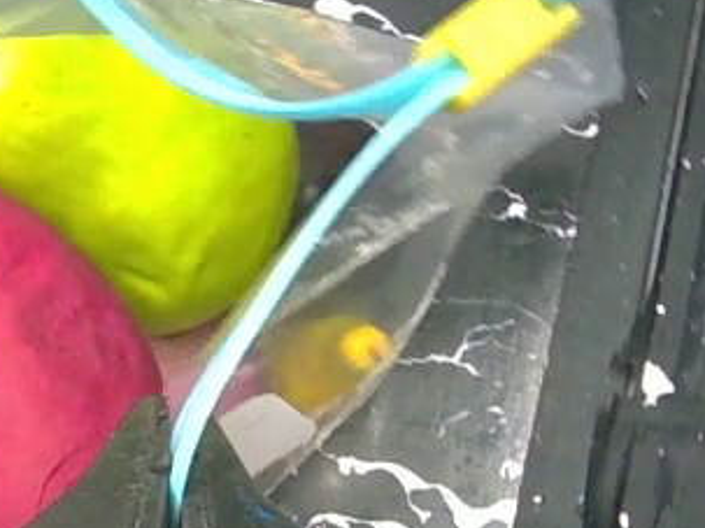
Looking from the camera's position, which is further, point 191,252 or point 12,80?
point 191,252

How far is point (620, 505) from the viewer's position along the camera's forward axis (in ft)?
1.114

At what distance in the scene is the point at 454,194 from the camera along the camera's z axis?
360mm

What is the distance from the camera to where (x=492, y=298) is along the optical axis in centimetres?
35.7

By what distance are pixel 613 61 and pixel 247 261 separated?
20.4 centimetres

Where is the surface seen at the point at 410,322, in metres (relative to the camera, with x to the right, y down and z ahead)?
(0.018, 0.020, 0.351)

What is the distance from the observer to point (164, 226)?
0.212 m

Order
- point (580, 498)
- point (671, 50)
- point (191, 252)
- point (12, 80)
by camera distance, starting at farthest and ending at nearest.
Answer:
point (671, 50) > point (580, 498) > point (191, 252) > point (12, 80)

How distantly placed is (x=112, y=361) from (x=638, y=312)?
0.230 metres

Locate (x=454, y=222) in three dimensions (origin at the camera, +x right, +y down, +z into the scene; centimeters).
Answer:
(3.4, -1.4, 36.1)

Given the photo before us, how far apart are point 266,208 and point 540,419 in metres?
0.154

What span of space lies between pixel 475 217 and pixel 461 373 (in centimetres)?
5.6

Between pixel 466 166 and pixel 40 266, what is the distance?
0.212 m

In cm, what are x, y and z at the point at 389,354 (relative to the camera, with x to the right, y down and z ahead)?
(1.1, 3.1, 34.6)

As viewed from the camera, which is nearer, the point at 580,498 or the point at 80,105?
the point at 80,105

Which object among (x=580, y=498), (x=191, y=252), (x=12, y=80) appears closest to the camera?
(x=12, y=80)

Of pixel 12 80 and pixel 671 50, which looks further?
pixel 671 50

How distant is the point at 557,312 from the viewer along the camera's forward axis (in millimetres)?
357

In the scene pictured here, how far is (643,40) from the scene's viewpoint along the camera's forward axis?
1.275 ft

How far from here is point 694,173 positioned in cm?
37.4

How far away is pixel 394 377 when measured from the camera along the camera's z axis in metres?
0.348

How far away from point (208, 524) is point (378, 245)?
249 mm

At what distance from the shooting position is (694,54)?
0.387 meters
